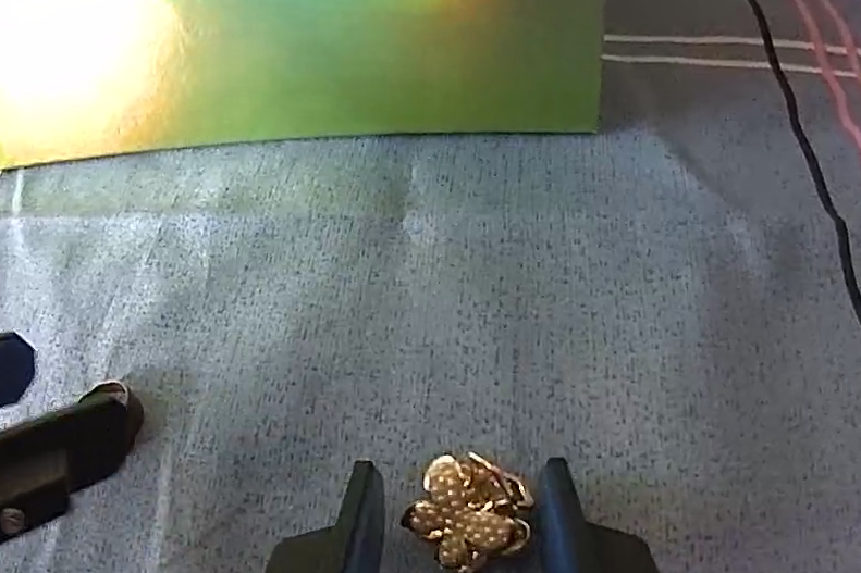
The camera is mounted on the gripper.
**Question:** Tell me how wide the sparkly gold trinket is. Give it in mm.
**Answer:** 21 millimeters

